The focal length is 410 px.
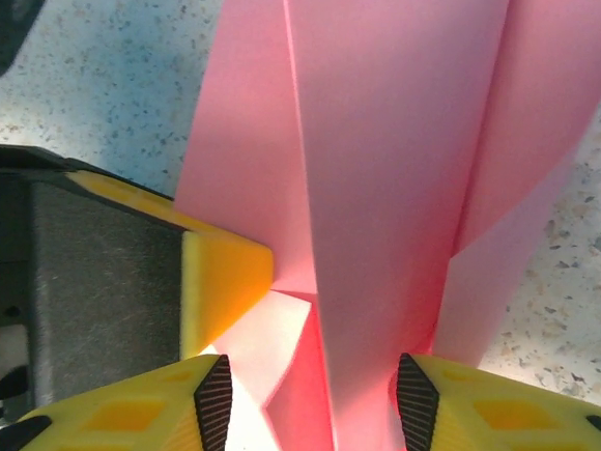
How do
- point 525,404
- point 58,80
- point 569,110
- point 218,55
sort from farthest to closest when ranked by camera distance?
point 58,80
point 218,55
point 569,110
point 525,404

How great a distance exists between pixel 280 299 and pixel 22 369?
2.91 inches

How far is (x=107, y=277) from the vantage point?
0.10 m

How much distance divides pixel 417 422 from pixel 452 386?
1.6cm

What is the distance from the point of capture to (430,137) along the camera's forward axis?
0.343ft

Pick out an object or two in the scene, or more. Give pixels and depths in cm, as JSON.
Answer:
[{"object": "paper", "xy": [392, 158], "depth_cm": 10.5}]

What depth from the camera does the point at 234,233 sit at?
0.479 ft

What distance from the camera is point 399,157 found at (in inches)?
4.12

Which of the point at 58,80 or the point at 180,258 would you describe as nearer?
the point at 180,258

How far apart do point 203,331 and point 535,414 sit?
3.03 inches

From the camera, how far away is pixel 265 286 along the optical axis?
0.13 metres

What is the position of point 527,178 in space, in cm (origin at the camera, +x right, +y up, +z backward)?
(5.9, 1.2, -10.3)

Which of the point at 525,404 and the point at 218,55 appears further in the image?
the point at 218,55

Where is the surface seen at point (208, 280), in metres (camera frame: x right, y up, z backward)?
(-0.024, -0.014, -0.106)

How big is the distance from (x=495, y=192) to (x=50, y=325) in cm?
11.4

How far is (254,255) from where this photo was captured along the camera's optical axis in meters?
0.12

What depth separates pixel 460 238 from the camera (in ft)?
0.36

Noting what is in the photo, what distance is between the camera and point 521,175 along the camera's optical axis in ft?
0.34
